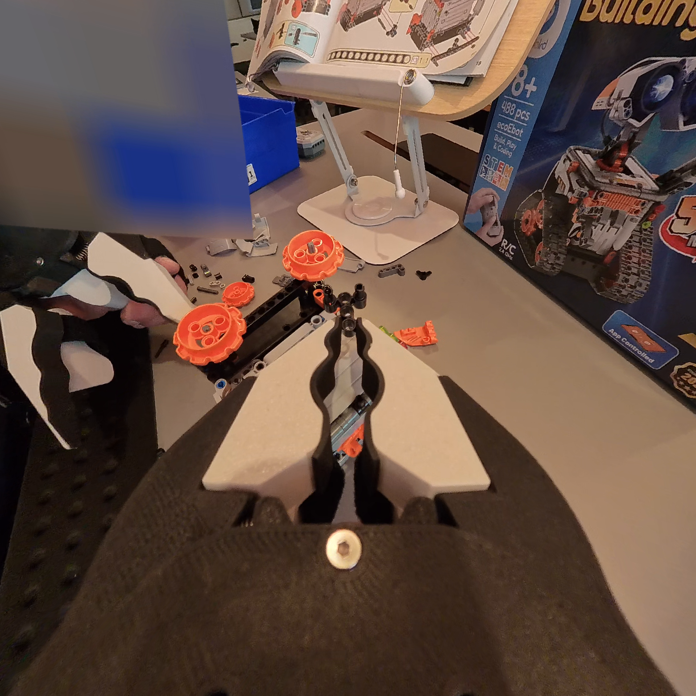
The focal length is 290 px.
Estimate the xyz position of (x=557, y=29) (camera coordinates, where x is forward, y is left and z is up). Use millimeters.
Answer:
(235, -168, 256)

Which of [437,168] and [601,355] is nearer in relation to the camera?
[601,355]

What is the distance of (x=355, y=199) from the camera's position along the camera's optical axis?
480 millimetres

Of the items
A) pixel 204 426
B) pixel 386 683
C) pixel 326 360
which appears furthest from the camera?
pixel 326 360

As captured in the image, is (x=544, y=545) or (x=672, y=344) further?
(x=672, y=344)

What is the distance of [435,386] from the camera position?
3.55 inches

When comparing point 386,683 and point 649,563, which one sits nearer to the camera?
point 386,683

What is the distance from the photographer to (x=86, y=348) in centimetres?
22.5

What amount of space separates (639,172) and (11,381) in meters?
0.56

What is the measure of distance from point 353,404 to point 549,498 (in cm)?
11.3

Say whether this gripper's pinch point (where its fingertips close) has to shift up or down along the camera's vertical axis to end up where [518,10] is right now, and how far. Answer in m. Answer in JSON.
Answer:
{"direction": "up", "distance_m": 0.244}

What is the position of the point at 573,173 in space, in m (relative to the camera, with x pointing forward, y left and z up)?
(0.255, -0.197, 0.152)

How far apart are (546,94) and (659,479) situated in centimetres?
32.3

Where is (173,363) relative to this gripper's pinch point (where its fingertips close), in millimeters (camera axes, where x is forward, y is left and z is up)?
(166, 191, -32)

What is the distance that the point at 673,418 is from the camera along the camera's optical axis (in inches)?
9.02

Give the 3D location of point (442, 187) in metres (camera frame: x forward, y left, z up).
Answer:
(0.488, -0.158, 0.268)

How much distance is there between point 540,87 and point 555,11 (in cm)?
4.6

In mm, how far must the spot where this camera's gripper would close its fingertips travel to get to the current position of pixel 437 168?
517

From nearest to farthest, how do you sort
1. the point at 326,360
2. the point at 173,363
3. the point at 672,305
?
the point at 326,360 < the point at 672,305 < the point at 173,363

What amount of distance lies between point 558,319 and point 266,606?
0.35 meters

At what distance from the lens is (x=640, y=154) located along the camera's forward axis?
0.21 m

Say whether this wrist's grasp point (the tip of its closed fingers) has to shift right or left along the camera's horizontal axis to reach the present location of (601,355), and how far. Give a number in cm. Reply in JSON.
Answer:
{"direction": "right", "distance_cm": 23.3}

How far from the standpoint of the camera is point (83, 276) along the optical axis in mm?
210

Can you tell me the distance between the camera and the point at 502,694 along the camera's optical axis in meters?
0.04

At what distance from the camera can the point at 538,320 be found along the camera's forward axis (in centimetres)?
30.1

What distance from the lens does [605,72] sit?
215mm

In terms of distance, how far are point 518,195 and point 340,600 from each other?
1.249 feet
